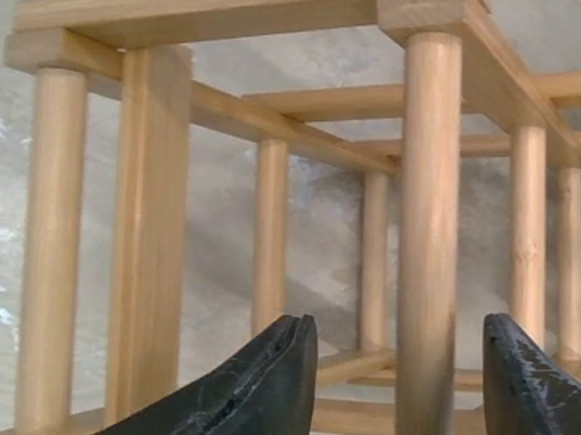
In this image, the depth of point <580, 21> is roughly 439 millimeters.
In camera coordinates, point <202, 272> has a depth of 363 millimeters.
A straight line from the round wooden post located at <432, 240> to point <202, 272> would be 235 millimeters long.
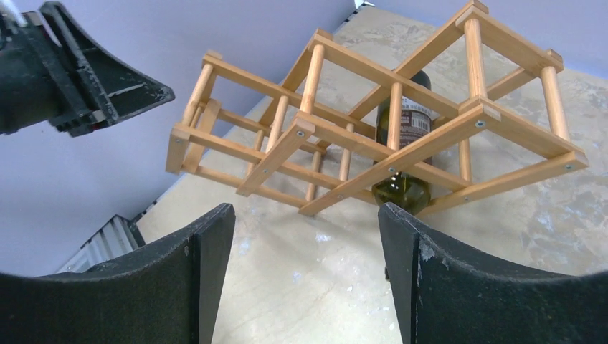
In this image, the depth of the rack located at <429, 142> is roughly 270 millimeters.
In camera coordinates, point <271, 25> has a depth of 648 millimeters.
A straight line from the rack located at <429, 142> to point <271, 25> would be 510 millimeters long.
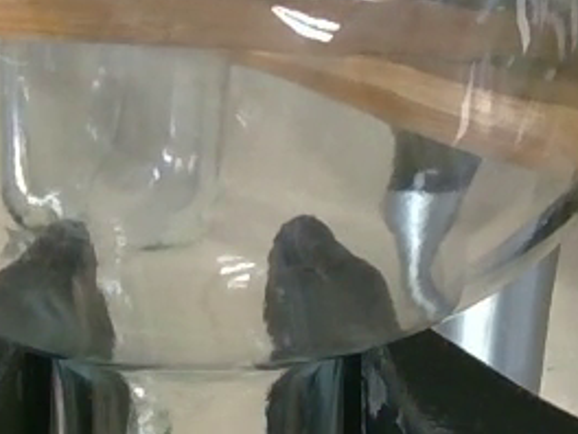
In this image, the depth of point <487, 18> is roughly 81 millimeters.
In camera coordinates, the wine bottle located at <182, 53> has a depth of 76 millimeters.
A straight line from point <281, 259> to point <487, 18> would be 27 millimeters long.
